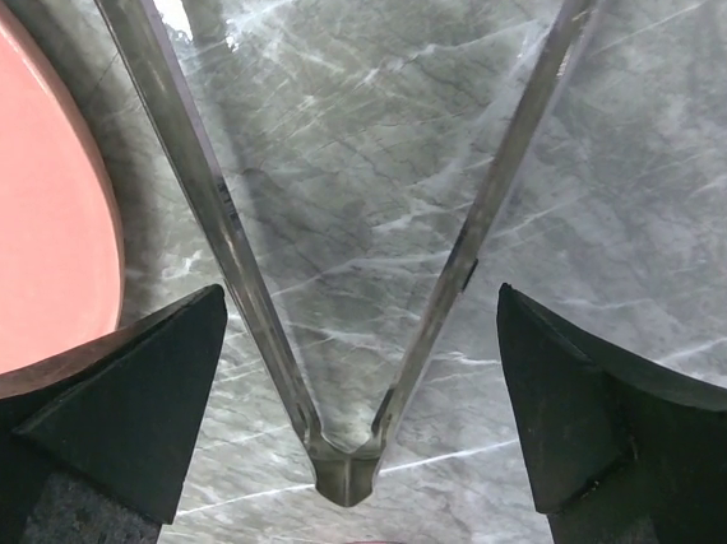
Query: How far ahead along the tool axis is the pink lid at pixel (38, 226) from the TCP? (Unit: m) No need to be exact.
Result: 0.02 metres
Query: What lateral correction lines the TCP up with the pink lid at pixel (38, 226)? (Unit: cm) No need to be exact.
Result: left 10 centimetres
